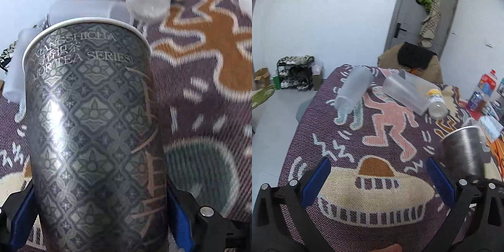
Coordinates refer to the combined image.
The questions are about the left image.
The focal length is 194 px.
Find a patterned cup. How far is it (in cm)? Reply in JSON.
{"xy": [96, 146], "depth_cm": 7.9}
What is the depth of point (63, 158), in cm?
8.0
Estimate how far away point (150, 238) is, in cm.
7.5
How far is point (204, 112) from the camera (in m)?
0.154
